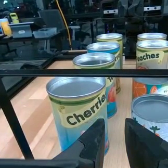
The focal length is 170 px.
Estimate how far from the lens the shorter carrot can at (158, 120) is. 8 inches
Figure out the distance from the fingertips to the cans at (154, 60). 9 inches
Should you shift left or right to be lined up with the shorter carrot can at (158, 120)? right
